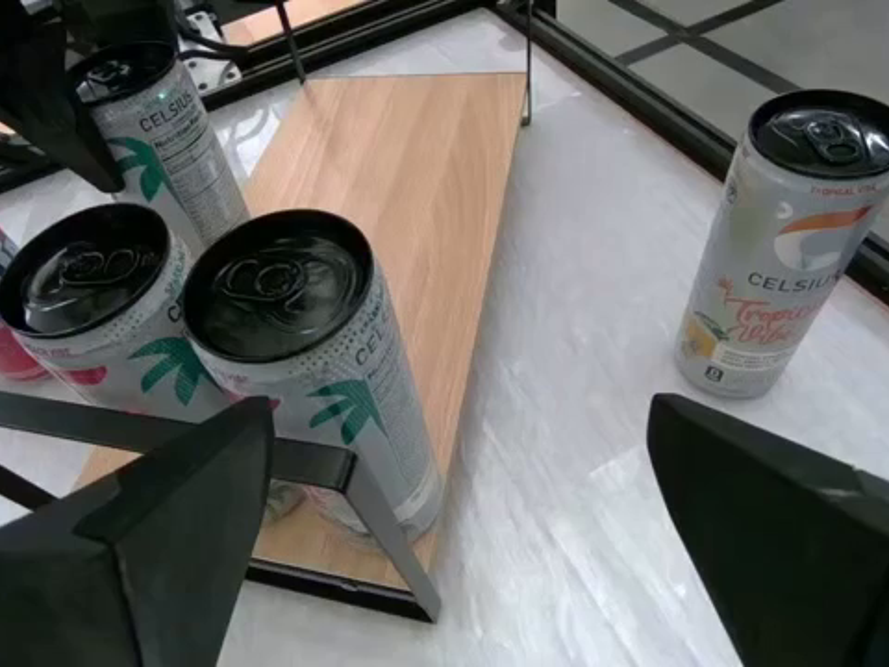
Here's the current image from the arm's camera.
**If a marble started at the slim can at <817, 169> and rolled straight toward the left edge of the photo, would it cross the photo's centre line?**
yes

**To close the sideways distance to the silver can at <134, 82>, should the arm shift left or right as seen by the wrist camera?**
left

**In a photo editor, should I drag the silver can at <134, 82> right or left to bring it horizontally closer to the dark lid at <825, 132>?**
right

